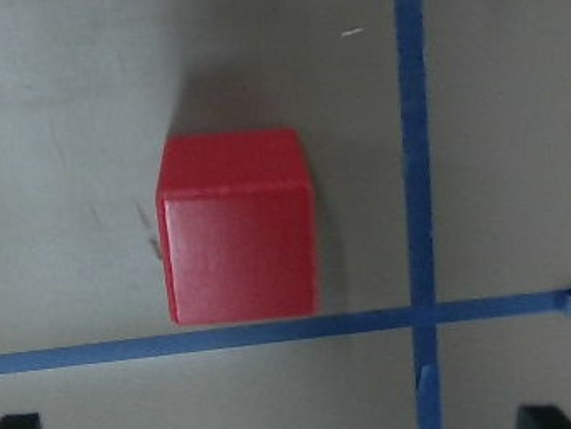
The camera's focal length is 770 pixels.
From fingertips to the red block at column 236, row 221, what's the distance in centimetres?

9.3 centimeters

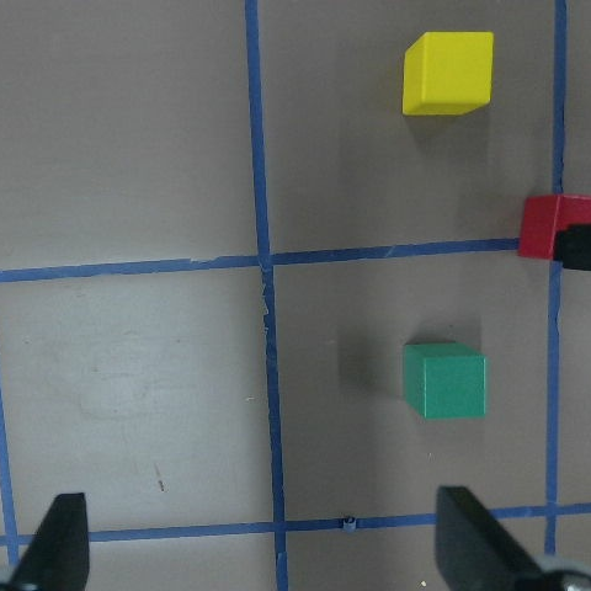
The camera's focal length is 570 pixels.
From fingertips to the red block at column 549, row 214, what's the distance in centimetres?

38.4 centimeters

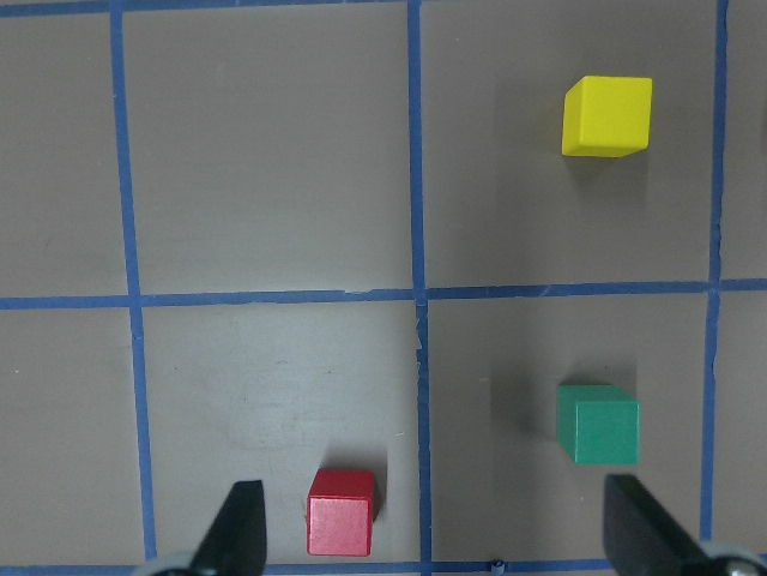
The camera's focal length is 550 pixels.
From fingertips to the red block at column 339, row 516, what's the distance in centimetres?

30.8 centimeters

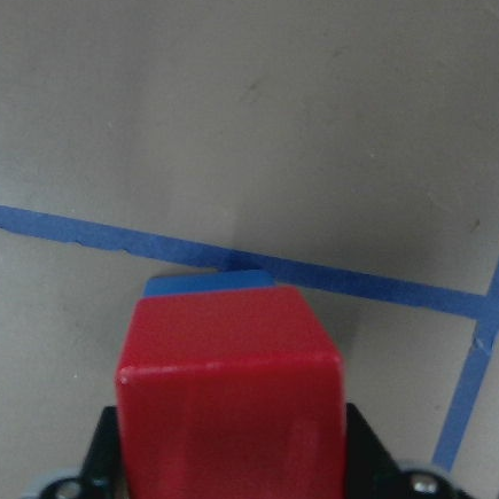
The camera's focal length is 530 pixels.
From fingertips to the red block at column 229, row 389, what's the distance in centimetres?

4.3 centimeters

